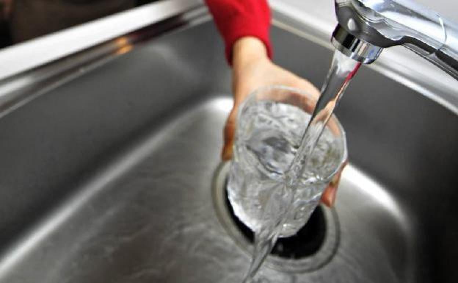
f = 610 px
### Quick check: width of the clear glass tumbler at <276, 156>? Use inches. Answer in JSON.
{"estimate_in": 3.2}

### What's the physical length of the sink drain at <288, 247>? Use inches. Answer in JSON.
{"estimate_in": 4.0}

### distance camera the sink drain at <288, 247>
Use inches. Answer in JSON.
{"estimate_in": 18.4}

